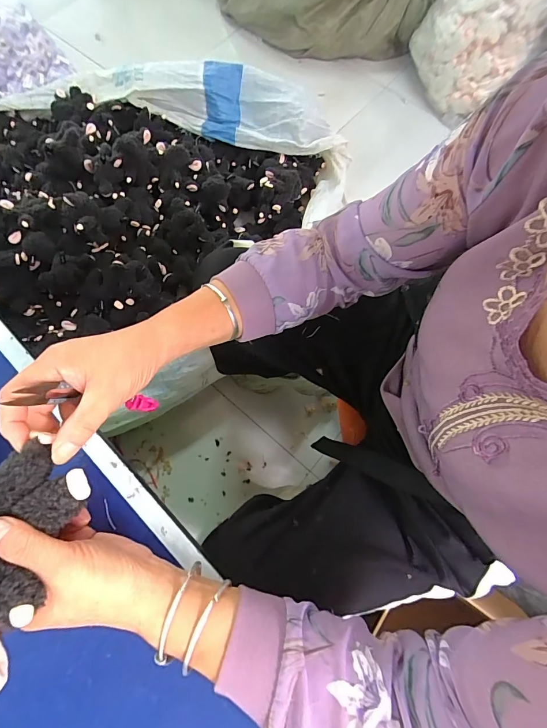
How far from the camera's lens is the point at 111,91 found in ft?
3.081

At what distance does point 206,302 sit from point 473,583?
44.5cm

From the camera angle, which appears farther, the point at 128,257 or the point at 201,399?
the point at 201,399

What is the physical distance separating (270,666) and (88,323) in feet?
2.638

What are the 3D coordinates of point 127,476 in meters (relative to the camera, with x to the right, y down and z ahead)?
(-0.143, 0.110, 0.350)

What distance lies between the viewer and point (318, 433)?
2.958ft

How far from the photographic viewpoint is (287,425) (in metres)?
0.901

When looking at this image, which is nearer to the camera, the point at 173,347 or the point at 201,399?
the point at 173,347

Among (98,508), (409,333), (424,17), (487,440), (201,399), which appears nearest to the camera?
(487,440)

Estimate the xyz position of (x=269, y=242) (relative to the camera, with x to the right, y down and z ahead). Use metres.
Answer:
(-0.005, -0.134, 0.384)

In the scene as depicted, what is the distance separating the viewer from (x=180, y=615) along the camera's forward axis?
0.890 ft

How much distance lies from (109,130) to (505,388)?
1167 mm

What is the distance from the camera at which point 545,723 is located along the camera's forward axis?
0.207m

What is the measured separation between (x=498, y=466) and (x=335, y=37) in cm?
144.9

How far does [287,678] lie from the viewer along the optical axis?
0.858ft

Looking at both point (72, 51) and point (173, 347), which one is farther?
point (72, 51)

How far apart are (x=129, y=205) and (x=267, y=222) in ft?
1.188

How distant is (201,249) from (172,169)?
0.229m

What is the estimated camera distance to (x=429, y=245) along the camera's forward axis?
317mm

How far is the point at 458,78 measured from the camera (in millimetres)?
1062

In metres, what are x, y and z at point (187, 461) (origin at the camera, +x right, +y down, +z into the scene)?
(-0.210, 0.235, 0.874)

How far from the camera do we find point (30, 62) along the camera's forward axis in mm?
934

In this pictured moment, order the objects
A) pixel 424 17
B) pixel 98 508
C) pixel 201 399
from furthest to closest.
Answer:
pixel 424 17, pixel 201 399, pixel 98 508
